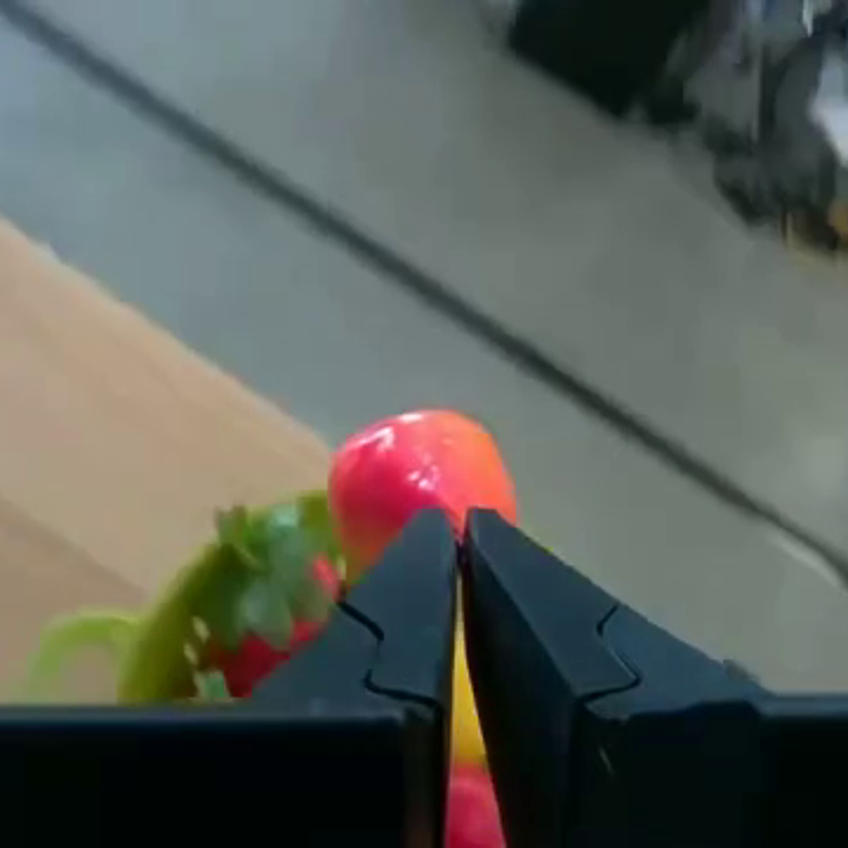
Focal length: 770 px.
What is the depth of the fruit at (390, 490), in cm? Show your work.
Real size ≈ 3.1 cm
Opposite edges: (333, 511), (498, 453)
Size in the image = √((498 - 333)² + (511 - 453)²) = 175 px
Depth = focal length · real size / size in the image = 770 · 3.1 / 175 = 13.6 cm
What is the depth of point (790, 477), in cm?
195.8
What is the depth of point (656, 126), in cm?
258.4
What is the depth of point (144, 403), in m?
0.288
